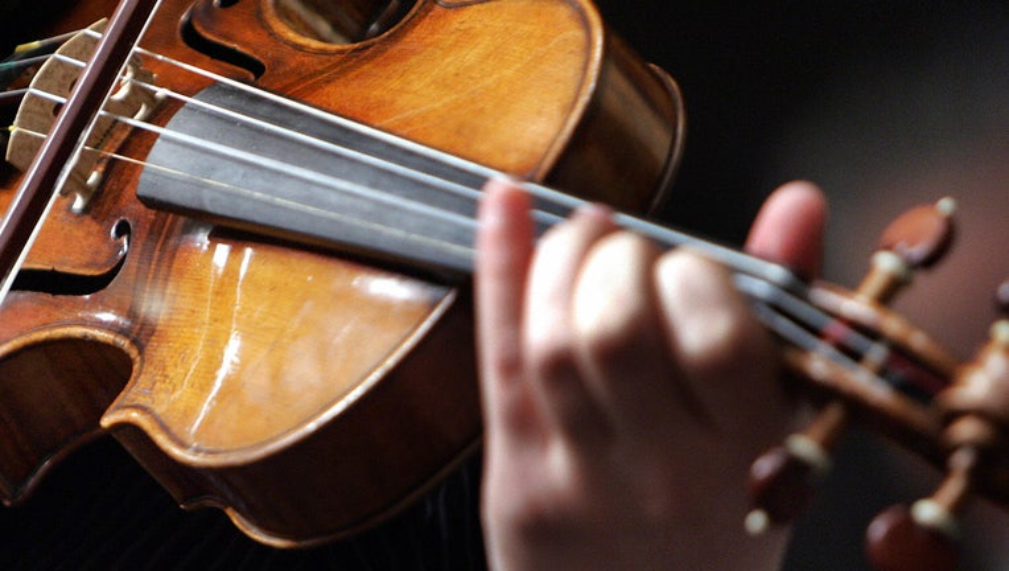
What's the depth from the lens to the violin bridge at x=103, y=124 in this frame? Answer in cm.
Looks like 31.4 centimetres.
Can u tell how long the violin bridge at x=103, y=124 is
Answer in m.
Approximately 0.041 metres.
